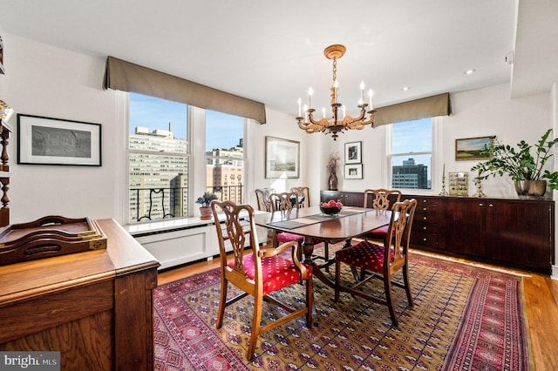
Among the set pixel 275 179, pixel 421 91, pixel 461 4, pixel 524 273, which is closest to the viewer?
pixel 461 4

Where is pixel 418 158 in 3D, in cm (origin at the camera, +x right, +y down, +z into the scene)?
(249, -49, 429)

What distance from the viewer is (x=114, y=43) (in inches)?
95.0

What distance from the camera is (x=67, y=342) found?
0.75 metres

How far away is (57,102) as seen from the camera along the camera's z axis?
8.23 feet

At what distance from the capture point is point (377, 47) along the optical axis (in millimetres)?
2467

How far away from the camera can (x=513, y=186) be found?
337cm

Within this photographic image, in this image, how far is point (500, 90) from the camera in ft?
11.3

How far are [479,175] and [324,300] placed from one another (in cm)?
309

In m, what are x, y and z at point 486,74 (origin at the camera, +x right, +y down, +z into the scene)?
(2.68, -1.44, 3.11)

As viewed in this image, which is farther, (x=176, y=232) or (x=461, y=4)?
(x=176, y=232)

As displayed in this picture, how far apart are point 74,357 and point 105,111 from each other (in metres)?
2.82

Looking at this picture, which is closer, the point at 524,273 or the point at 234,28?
the point at 234,28

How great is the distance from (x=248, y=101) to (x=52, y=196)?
2845 mm

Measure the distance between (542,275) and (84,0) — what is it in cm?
539

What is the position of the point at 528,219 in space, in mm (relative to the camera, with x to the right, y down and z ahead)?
(3099, 417, 2992)

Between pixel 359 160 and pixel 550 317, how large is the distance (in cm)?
341

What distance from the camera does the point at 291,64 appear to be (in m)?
2.85

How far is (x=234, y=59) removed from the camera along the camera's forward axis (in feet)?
9.05

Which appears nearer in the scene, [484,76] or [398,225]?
[398,225]

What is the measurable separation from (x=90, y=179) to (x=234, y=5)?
2.36 m

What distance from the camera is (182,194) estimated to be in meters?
3.62

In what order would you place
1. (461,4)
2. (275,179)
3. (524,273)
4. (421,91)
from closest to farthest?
1. (461,4)
2. (524,273)
3. (421,91)
4. (275,179)
